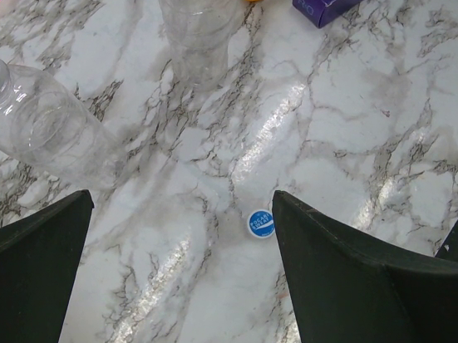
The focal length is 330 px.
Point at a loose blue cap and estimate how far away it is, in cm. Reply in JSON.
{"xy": [262, 223], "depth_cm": 31.6}
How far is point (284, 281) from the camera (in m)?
0.314
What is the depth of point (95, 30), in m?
0.419
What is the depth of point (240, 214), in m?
0.336
